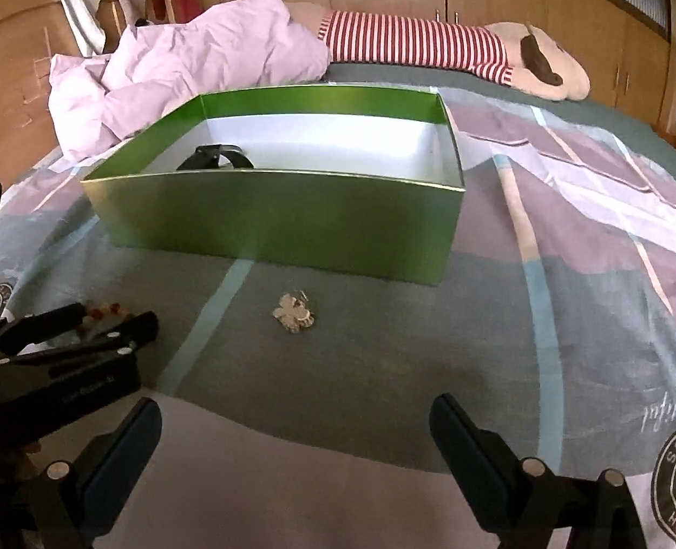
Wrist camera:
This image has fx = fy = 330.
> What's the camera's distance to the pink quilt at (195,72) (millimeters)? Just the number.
446
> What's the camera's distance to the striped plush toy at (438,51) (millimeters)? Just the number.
727
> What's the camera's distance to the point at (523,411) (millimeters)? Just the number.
145
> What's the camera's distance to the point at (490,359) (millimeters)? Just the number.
168
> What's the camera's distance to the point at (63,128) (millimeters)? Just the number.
383
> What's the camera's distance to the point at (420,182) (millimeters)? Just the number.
159
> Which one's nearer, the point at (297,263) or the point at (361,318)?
point at (361,318)
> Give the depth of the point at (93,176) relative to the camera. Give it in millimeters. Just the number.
209
